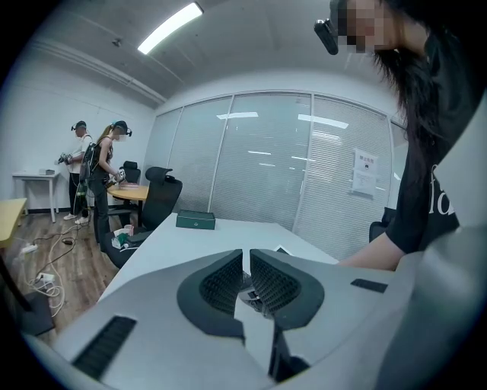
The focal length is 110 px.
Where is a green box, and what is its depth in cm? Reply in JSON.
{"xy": [195, 220], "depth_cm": 65.7}
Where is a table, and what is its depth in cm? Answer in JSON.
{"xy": [183, 247], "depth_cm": 44.8}
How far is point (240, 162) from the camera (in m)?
1.35
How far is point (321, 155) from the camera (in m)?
1.05
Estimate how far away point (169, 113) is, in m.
1.85
